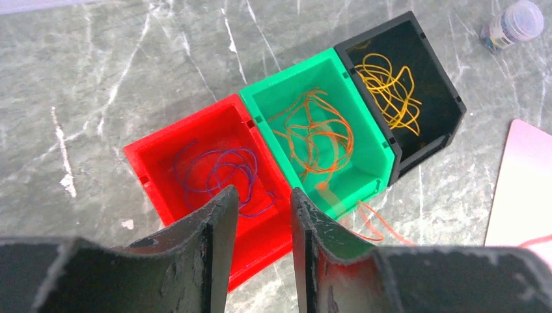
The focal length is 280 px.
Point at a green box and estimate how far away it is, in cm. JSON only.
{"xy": [359, 180], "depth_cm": 35.1}
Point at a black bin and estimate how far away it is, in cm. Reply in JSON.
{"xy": [397, 40], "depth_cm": 36.5}
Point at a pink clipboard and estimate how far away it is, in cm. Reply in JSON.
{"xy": [520, 221], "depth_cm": 43.3}
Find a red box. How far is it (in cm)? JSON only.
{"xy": [221, 127], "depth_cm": 33.4}
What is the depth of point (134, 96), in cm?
33.6
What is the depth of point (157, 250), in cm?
6.6
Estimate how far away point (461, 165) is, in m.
0.424
